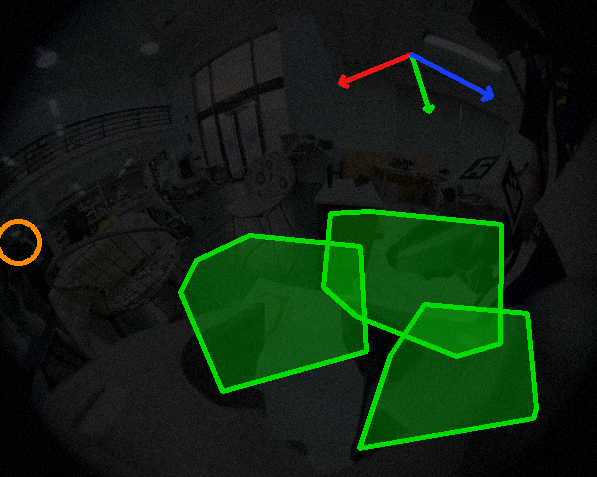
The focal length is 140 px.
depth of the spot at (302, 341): 0.7 ft.
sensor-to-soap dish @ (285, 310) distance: 0.9 ft.
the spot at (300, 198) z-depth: 7.5 ft.
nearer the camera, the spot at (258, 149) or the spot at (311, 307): The spot at (311, 307).
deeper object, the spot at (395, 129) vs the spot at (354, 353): The spot at (395, 129).
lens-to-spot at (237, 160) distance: 12.8 ft.
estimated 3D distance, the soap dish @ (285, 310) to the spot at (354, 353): 0.8 ft.
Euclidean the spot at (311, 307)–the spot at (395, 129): 11.8 ft.
